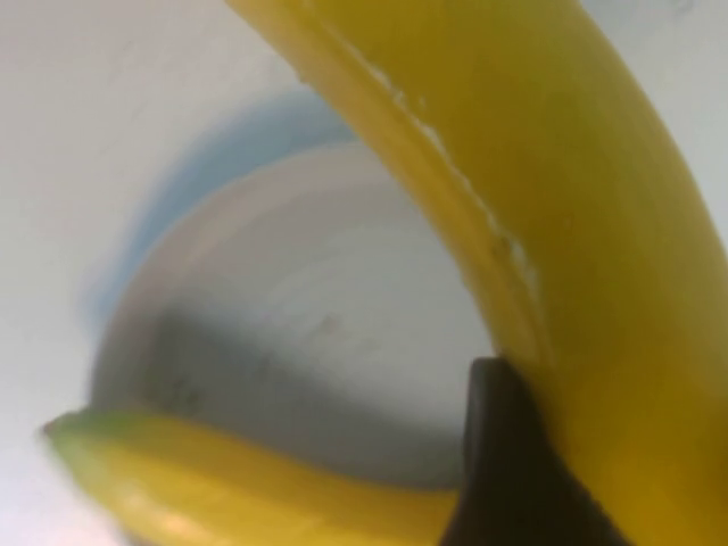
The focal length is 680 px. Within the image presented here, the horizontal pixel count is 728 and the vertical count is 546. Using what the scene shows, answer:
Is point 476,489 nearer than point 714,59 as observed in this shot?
Yes

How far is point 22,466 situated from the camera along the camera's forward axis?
222 millimetres

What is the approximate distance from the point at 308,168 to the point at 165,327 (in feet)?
0.22

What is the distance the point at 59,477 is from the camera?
0.23m

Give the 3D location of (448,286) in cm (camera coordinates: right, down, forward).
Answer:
(3.2, 0.2, 23.0)

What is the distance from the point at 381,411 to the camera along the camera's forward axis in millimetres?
238

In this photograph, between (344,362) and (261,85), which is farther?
(344,362)

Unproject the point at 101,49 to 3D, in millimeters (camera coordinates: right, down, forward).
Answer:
(-71, -65, 194)

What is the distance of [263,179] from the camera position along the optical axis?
21.1cm

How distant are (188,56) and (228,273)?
0.07 metres

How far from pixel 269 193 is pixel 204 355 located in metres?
0.06

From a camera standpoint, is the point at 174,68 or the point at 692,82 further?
the point at 692,82

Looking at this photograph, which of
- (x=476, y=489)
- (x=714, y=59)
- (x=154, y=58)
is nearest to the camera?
(x=476, y=489)

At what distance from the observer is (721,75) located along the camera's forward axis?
23.2cm

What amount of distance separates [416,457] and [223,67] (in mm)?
147

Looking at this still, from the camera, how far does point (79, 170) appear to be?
20.2 centimetres

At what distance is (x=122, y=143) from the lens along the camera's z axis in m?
0.20

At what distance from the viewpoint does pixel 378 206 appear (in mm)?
219

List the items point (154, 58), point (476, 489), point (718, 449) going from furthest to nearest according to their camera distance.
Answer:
1. point (154, 58)
2. point (718, 449)
3. point (476, 489)

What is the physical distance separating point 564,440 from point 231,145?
0.14m

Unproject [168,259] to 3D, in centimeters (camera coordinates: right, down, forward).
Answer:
(-5.8, -0.6, 21.3)

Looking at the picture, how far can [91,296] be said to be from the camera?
0.21m

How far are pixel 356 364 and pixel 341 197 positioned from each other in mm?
57
